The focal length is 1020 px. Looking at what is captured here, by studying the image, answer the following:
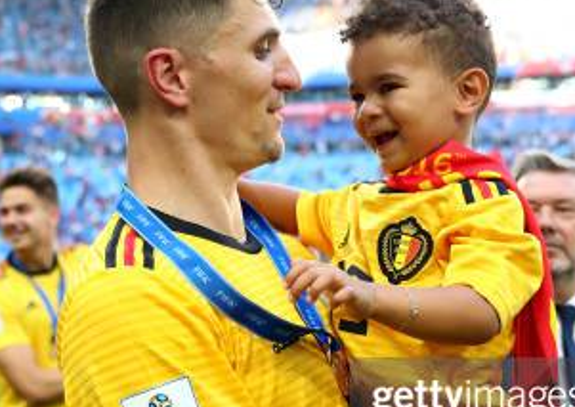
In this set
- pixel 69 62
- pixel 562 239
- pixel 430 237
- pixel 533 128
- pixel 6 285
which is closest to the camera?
pixel 430 237

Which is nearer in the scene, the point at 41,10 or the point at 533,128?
the point at 533,128

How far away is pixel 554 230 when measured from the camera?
138 inches

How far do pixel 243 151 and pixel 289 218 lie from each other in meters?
0.95

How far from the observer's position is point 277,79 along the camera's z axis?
5.95 feet

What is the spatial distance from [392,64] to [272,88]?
0.67 meters

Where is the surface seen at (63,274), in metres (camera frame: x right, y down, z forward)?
(-1.18, 0.37, 5.32)

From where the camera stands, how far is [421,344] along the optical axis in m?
2.02

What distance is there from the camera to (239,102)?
178cm

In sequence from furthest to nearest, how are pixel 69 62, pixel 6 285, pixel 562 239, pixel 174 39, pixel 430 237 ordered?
pixel 69 62 > pixel 6 285 > pixel 562 239 > pixel 430 237 > pixel 174 39

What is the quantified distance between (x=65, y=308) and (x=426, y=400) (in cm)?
71

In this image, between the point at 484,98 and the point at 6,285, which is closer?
the point at 484,98

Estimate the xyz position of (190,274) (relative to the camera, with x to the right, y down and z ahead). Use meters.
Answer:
(-0.15, 0.11, 1.60)

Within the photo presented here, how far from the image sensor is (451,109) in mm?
2421

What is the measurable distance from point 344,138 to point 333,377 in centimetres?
4234

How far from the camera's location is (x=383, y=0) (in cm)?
245

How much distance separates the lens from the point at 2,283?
516 cm

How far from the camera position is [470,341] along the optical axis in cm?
198

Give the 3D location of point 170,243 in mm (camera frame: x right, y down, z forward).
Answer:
(-187, 64, 1631)

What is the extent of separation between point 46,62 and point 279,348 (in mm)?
50581

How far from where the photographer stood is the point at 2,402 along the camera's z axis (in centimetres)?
496

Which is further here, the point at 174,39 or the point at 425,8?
the point at 425,8

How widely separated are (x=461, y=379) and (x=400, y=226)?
1.30ft
